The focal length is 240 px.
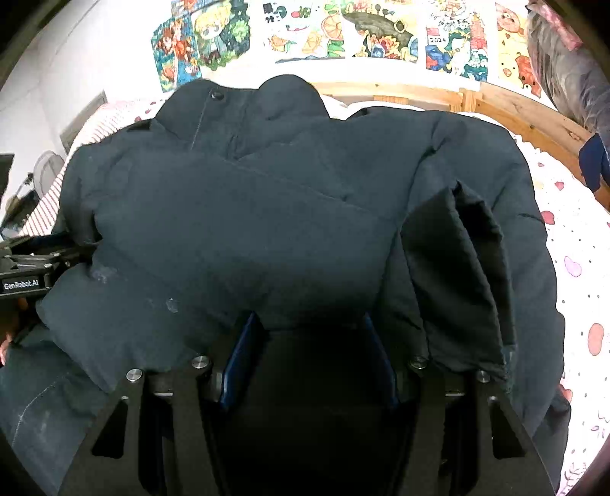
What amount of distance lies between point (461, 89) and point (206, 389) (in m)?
0.965

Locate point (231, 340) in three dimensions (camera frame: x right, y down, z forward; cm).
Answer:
(-2.8, 3.1, 8.2)

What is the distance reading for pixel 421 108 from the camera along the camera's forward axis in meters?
0.610

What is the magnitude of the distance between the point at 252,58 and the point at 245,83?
111mm

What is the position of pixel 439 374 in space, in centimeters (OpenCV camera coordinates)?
(4.5, 3.9, 6.3)

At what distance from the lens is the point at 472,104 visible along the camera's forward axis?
1.653 ft

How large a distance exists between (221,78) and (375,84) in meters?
0.589

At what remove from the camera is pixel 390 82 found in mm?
582

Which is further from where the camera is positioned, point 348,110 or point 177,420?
point 348,110

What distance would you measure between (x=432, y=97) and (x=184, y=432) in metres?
0.904

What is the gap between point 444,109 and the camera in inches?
22.99

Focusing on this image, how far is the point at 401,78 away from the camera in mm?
586

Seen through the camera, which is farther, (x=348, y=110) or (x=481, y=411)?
(x=348, y=110)

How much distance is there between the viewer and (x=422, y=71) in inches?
21.39

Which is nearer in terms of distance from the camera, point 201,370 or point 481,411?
point 481,411

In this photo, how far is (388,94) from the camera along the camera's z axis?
1.983 ft

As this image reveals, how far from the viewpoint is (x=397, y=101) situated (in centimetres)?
61.4
